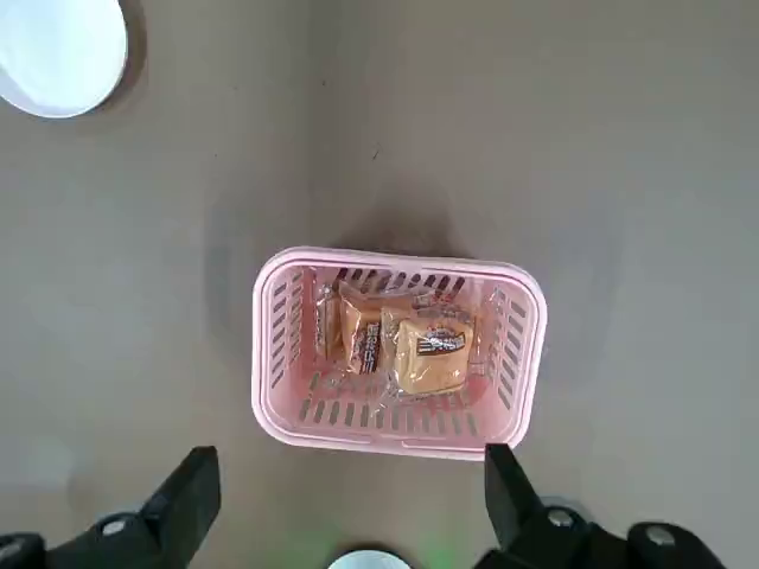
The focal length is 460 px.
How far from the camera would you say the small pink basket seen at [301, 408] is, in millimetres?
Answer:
It's roughly 505 millimetres from the lens.
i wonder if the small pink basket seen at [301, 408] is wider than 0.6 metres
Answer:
no
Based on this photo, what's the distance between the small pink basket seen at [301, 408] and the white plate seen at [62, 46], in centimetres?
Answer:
~49.4 centimetres
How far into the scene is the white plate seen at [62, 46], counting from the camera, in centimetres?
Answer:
52.2 centimetres, roughly.
